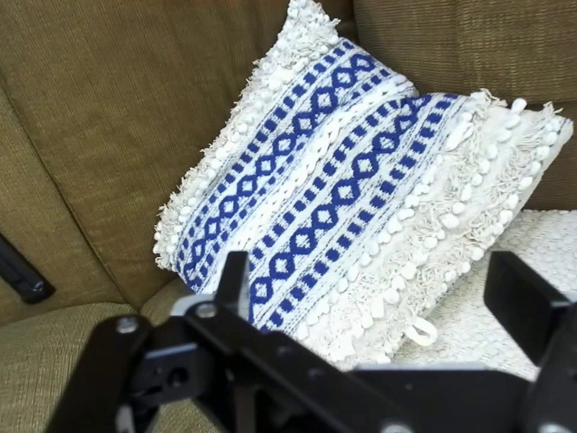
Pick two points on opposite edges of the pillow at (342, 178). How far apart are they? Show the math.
Real size ≈ 39.3 cm
Edges: (232, 111), (474, 260)
Apparent size = sqrt((474 - 232)^2 + (260 - 111)^2) = 284 px
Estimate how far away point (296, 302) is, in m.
0.539
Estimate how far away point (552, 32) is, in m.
0.483
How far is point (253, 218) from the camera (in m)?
0.612
